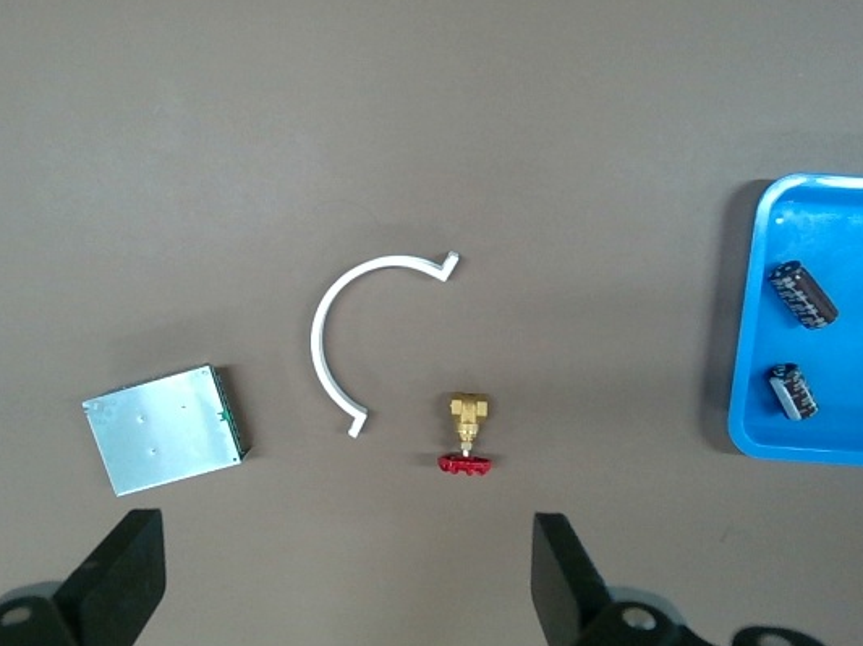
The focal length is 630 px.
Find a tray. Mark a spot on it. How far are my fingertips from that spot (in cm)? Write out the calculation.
Where the fingertips would meet: at (347, 546), depth ≈ 16.4 cm
Tray: at (820, 447), depth ≈ 58.1 cm
Ahead = object depth - fingertip depth = 58.1 - 16.4 = 41.7 cm
Right of the fingertips ≈ 41.4 cm
Down from the fingertips ≈ 6.7 cm
Total distance = sqrt(ahead^2 + right^2 + down^2) = sqrt(41.7^2 + 41.4^2 + 6.7^2) = 59.1 cm
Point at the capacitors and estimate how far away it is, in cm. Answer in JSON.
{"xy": [802, 290], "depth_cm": 56.1}
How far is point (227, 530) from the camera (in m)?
0.641
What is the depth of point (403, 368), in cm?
61.5
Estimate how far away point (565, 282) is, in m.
0.600
